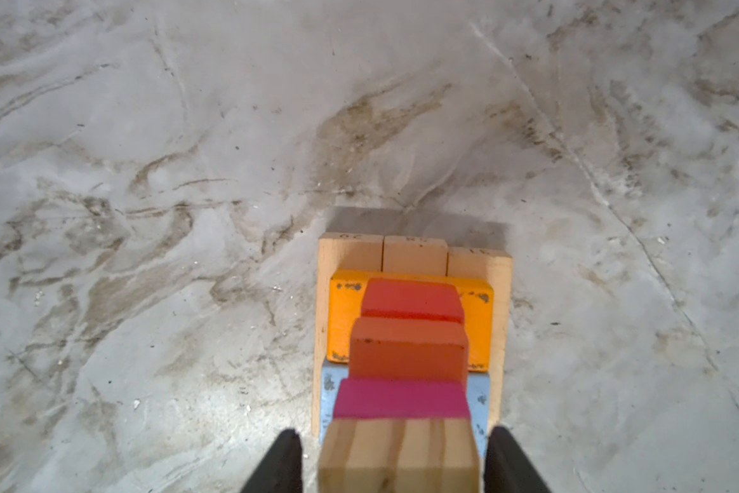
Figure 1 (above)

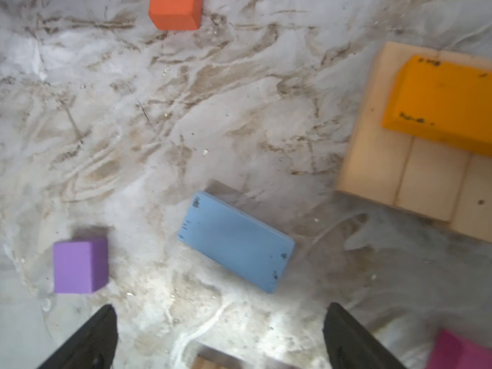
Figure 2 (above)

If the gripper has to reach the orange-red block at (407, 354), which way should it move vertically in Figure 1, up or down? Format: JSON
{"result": "up"}
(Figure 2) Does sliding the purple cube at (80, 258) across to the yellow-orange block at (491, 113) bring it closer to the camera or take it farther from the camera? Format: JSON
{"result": "closer"}
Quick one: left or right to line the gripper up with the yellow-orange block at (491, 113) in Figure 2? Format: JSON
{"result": "right"}
